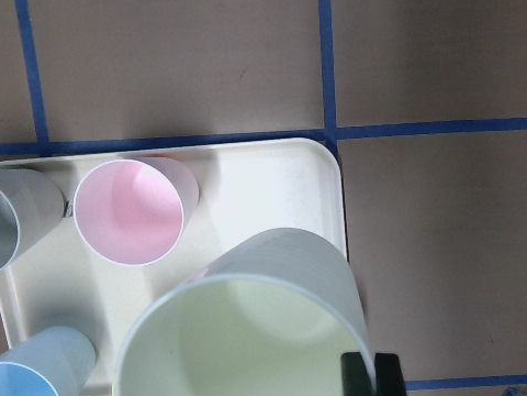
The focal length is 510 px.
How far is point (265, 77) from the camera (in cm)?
42.4
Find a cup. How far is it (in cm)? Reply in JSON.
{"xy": [133, 204], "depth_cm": 42.8}
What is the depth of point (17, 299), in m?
0.448
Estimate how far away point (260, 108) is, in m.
0.429
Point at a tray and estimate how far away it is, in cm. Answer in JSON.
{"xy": [258, 187], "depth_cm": 43.9}
